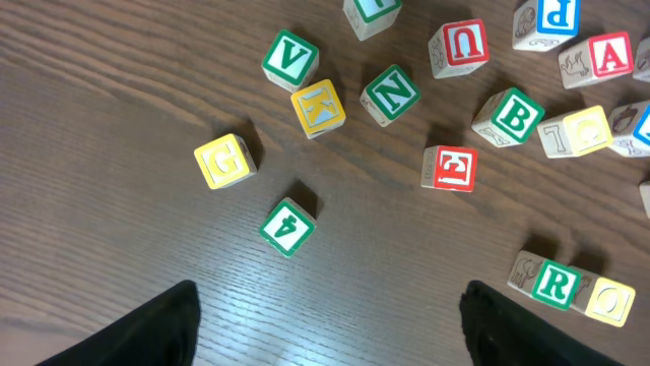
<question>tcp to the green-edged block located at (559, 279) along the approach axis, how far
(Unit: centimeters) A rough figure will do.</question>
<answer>About 11 centimeters.</answer>
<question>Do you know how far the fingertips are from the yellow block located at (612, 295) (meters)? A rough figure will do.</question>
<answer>About 0.25 meters.</answer>
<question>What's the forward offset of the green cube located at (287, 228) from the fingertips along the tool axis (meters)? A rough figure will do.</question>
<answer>About 0.12 meters.</answer>
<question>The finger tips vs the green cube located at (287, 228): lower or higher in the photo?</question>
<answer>Lower.</answer>
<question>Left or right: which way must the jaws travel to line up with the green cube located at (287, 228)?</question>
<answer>Left.</answer>
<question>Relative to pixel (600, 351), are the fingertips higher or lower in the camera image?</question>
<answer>Higher.</answer>
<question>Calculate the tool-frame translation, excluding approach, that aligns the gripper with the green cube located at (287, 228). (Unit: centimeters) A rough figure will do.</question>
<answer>Left 3 centimeters; down 6 centimeters.</answer>
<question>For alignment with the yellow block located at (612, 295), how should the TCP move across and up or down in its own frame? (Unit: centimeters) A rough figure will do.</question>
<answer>Right 21 centimeters; down 10 centimeters.</answer>
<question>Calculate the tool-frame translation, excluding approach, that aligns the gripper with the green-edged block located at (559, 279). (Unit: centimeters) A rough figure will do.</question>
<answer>Right 17 centimeters; down 9 centimeters.</answer>
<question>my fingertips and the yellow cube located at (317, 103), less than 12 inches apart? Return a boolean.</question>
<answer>True</answer>
